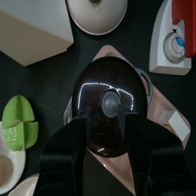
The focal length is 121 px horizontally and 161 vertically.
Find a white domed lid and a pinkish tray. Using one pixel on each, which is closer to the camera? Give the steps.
White domed lid: pixel (98, 13), depth ≈ 21.3 cm
Pinkish tray: pixel (156, 106), depth ≈ 24.6 cm
Depths: 21.3 < 24.6
Answer: white domed lid
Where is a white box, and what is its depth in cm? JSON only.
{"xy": [31, 34], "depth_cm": 17.0}
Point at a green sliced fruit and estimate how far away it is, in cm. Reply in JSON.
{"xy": [20, 126], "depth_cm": 19.2}
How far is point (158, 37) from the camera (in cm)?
23.5
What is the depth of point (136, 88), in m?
0.17
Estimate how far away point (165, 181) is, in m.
0.07
